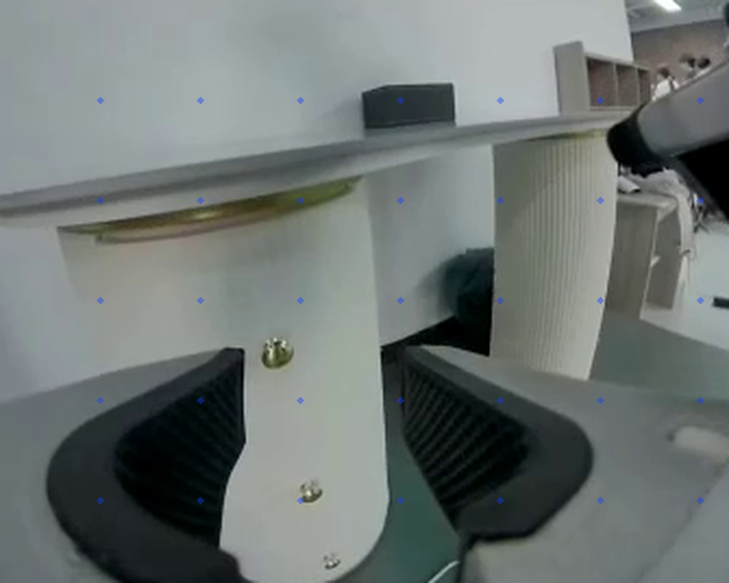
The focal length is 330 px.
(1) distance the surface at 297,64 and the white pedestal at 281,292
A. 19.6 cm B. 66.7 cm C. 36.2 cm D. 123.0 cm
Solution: B.
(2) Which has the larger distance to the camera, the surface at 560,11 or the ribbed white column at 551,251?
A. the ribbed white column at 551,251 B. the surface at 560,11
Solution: B.
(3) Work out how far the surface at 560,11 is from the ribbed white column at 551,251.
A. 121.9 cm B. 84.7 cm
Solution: A.
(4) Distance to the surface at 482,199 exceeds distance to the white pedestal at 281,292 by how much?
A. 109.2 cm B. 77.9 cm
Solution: B.
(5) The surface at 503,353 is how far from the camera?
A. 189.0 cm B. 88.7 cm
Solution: B.
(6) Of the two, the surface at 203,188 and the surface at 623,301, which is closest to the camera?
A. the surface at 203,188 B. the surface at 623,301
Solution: A.
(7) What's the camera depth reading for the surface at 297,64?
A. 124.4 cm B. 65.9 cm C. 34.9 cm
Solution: B.
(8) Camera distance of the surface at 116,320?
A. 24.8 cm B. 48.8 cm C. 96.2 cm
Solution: A.
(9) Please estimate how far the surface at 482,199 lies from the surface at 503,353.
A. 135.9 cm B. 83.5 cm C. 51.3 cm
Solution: C.
